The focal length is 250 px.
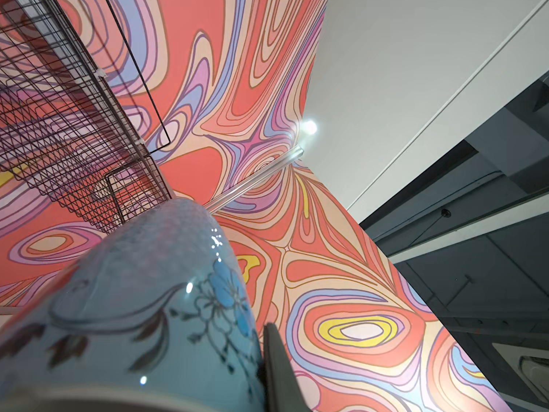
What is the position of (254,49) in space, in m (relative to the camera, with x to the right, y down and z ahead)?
(-0.044, -0.306, 0.502)

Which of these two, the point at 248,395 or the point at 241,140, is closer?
the point at 248,395

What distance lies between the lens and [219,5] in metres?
0.385

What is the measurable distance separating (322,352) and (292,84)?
719 millimetres

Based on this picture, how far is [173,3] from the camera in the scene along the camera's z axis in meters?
0.337

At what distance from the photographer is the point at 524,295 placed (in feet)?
8.420

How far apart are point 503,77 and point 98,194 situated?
1792 mm

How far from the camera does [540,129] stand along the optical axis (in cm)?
151.4

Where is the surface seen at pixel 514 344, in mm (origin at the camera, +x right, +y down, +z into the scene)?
(1965, 1064, 2254)

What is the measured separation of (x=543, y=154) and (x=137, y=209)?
2.137 m

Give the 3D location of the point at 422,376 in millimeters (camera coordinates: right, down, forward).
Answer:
(411, 448, 748)

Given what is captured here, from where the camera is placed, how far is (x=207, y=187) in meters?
0.775

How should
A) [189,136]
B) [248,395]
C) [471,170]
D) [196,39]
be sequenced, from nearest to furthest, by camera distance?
[248,395], [196,39], [189,136], [471,170]

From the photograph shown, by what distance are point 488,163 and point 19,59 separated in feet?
8.874

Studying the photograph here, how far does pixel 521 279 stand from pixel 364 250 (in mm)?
2654

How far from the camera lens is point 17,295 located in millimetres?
554

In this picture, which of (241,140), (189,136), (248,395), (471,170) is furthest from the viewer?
(471,170)

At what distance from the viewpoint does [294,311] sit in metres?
0.768

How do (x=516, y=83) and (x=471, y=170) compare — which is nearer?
(x=516, y=83)

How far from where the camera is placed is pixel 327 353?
0.739 meters

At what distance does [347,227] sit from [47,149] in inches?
32.23

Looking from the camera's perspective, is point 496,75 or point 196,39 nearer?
point 196,39

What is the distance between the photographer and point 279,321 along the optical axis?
0.755 meters
